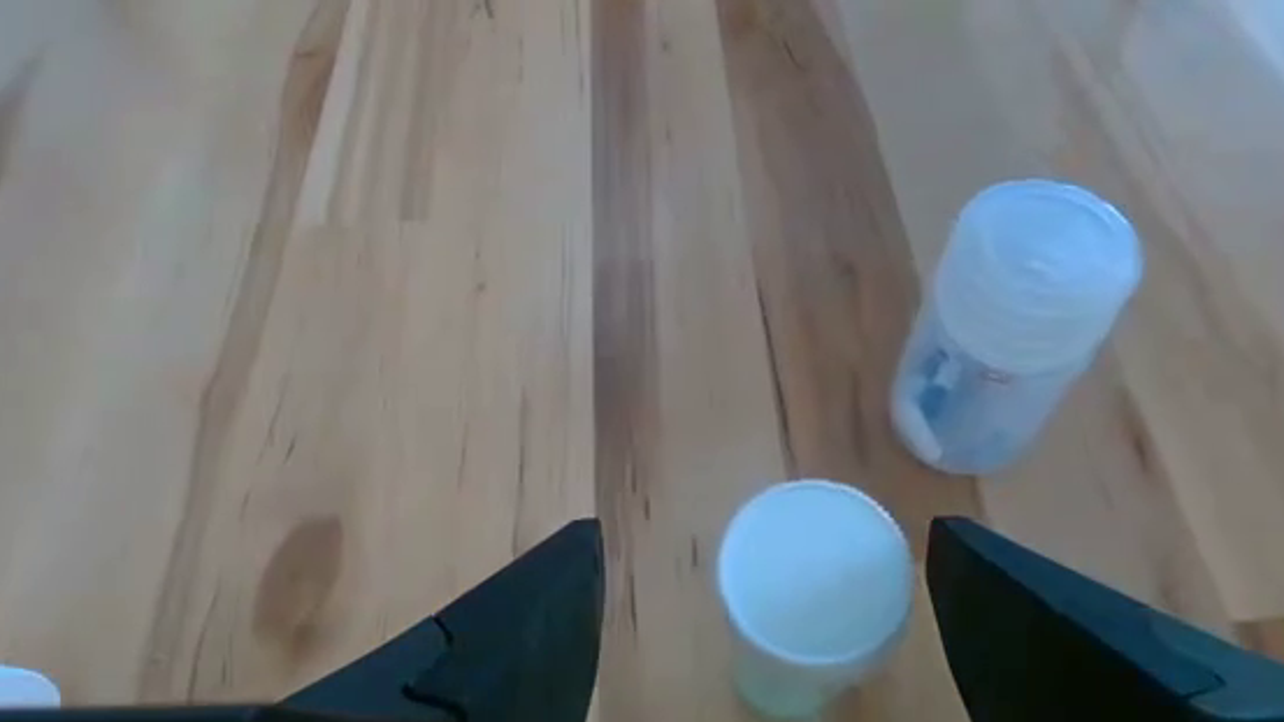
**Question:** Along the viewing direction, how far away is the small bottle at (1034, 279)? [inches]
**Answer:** 5.1 in from the camera.

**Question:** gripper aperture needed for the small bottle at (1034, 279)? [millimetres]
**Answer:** My estimate is 31 mm.

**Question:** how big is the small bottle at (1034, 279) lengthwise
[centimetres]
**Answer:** Best guess, 6.5 cm.

